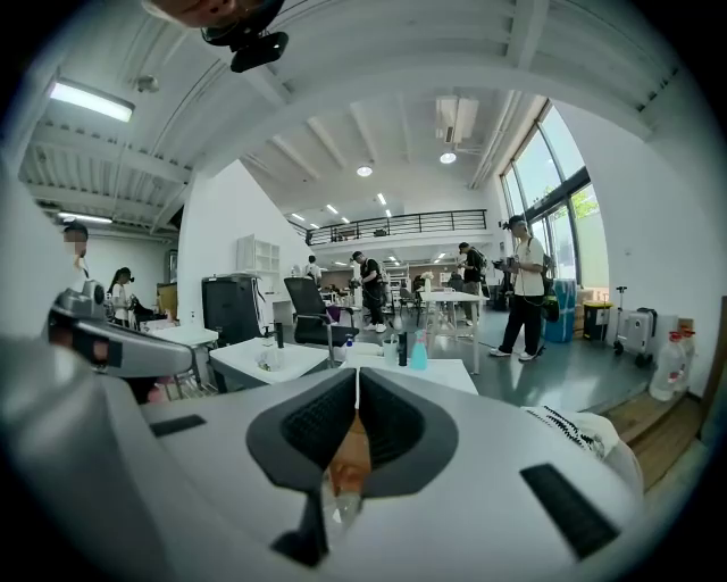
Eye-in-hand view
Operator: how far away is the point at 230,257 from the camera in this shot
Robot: 274.5 cm or so.
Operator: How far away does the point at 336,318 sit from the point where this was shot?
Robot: Roughly 184.7 cm from the viewpoint.
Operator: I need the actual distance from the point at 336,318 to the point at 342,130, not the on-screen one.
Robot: About 622.9 cm, straight-line.
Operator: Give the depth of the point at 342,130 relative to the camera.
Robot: That's 455.3 cm.
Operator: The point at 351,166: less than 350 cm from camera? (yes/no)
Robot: No
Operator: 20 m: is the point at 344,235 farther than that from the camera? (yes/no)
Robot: No
